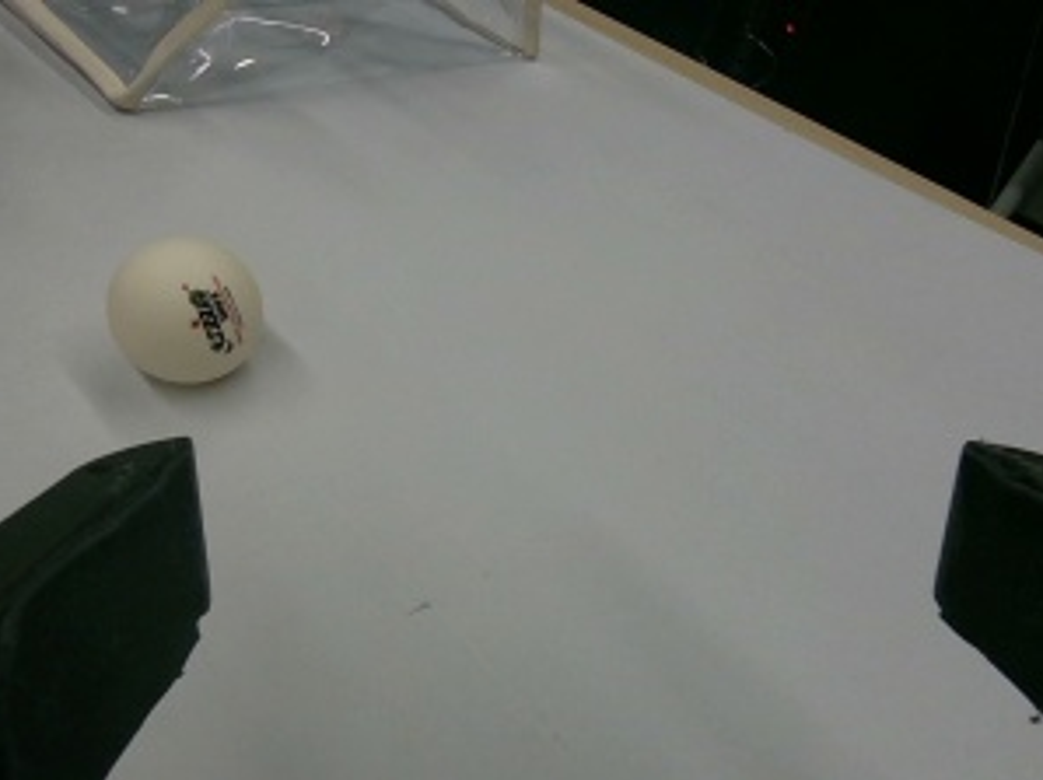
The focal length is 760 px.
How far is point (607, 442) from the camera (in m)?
0.229
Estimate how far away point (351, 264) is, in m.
0.271
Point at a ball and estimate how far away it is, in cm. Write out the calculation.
Location: (187, 309)
Edge pixels: (116, 345), (253, 277)
Size in the image = sqrt((253 - 116)^2 + (345 - 277)^2) = 153 px
Physical size: about 3.9 cm
Distance = focal length * physical size / size in the image = 760 * 3.9 / 153 = 19.4 cm
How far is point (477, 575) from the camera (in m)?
0.187
